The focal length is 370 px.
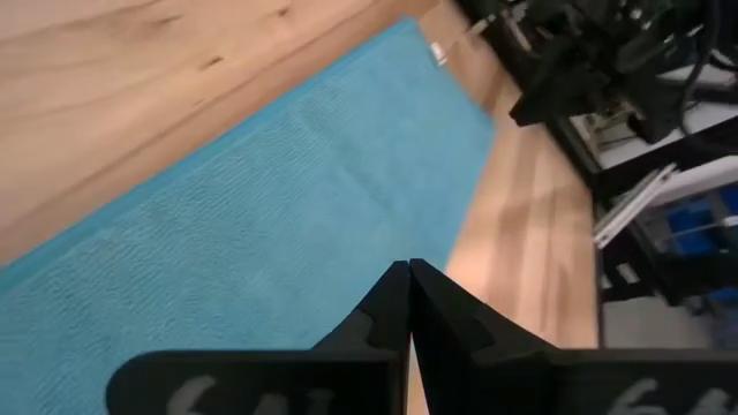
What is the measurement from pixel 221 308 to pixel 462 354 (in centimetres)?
11.8

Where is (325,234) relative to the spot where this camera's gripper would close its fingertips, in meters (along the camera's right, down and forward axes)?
(-0.035, -0.007, 0.091)

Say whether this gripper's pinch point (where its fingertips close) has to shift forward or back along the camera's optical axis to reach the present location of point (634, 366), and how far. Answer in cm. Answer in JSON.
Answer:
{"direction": "back", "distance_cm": 7.5}

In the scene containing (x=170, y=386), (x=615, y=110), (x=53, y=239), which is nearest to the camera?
(x=170, y=386)

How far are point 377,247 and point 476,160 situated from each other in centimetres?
17.8

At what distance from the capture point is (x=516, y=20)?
20.76 inches

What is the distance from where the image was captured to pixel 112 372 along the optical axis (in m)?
0.120

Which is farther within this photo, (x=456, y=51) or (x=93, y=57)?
(x=456, y=51)

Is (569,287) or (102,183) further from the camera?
(569,287)

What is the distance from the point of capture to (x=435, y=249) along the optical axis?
10.24 inches

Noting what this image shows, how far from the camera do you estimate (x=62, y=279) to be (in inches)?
4.72

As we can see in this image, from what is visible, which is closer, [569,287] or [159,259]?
[159,259]

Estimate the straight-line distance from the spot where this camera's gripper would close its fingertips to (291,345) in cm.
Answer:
8.2

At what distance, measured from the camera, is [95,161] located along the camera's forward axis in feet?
0.454

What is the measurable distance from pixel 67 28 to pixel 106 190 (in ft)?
0.235

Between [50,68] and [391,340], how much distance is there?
0.166m

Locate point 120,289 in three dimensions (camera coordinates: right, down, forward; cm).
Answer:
(-8.8, 2.7, 12.9)

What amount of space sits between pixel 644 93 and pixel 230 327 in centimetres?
35.1

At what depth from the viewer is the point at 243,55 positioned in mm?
207

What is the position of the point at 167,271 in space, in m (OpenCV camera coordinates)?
(-0.078, 0.023, 0.142)

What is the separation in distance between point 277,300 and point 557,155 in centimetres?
50.3

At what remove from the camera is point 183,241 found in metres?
0.150

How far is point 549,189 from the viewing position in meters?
0.465

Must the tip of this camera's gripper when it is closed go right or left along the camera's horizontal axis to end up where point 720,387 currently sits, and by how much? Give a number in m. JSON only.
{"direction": "right", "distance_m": 0.023}

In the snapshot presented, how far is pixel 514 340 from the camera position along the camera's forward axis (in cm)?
6.0

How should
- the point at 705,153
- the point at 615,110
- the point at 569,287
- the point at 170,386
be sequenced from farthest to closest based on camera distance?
the point at 705,153
the point at 569,287
the point at 615,110
the point at 170,386

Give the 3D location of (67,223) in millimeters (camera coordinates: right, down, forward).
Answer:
(-104, 4, 126)
